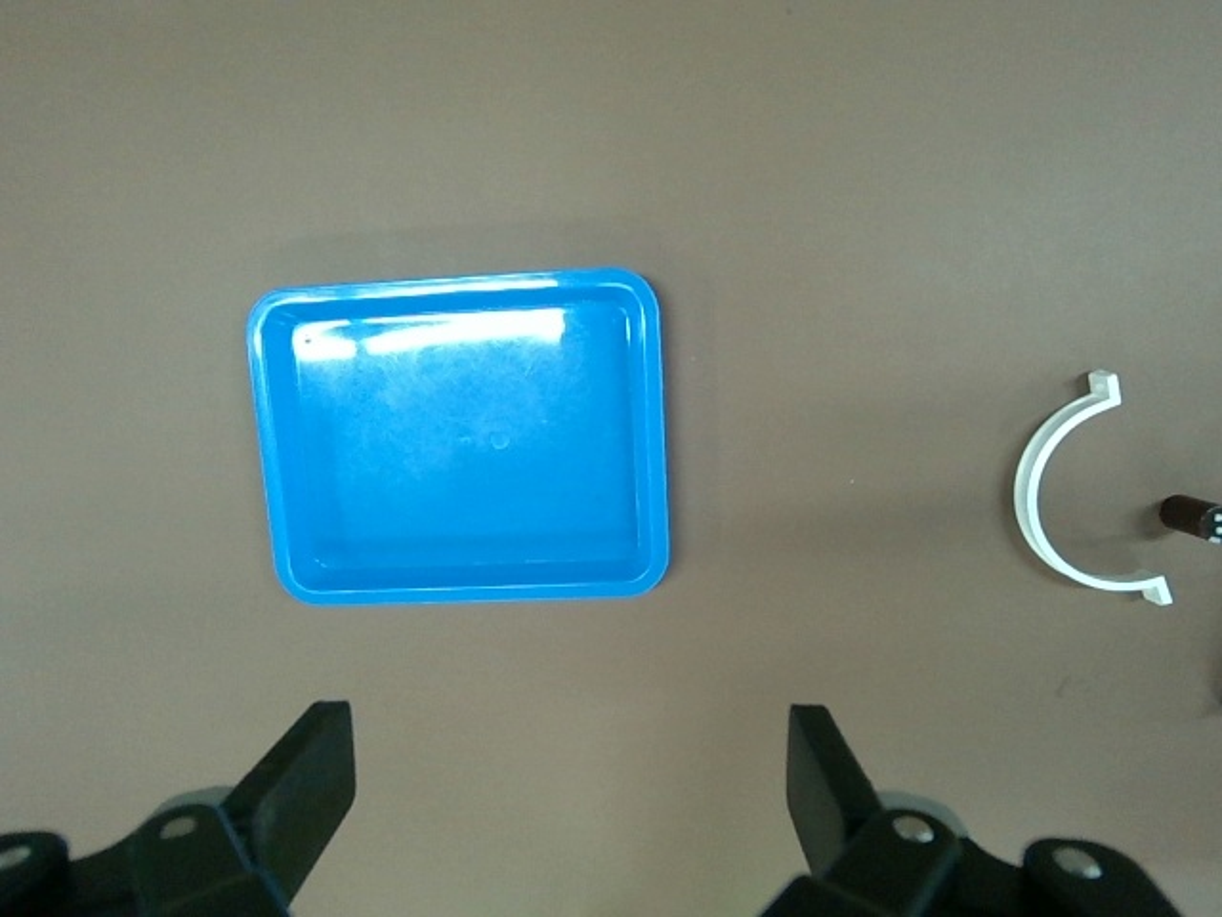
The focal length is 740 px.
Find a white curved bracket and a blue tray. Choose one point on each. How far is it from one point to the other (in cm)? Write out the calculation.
White curved bracket: at (1104, 383), depth: about 57.5 cm
Blue tray: at (464, 438), depth: about 62.6 cm
Offset in the image plane: about 51.2 cm
Depth offset = 62.6 - 57.5 = 5.1 cm
Total distance = sqrt(offset in the image plane^2 + depth offset^2) = sqrt(51.2^2 + 5.1^2) = 51.5 cm
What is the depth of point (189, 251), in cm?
61.3
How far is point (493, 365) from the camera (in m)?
0.61
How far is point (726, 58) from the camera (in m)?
0.57
